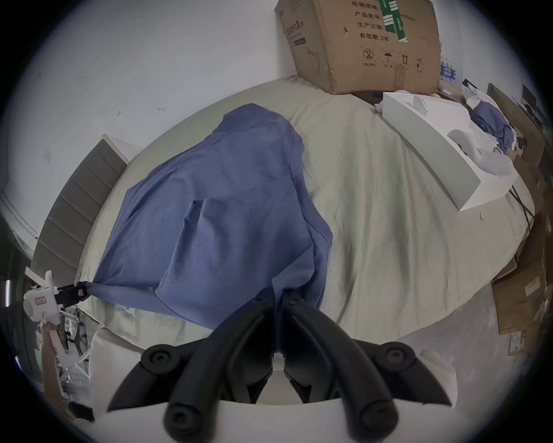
[INFO] the surface at x=176, y=127/the surface at x=380, y=177 closer to camera: the surface at x=380, y=177
[INFO] distance from camera to the surface at x=304, y=118: 33.9 cm
[INFO] the surface at x=164, y=308 depth from viewpoint: 17.6 cm
[INFO] depth order the surface at x=347, y=241 vs the surface at x=250, y=322 - farther: the surface at x=347, y=241
[INFO] the surface at x=164, y=246 camera distance: 24.6 cm
[INFO] range the surface at x=347, y=241 to the surface at x=164, y=308: 25.7 cm
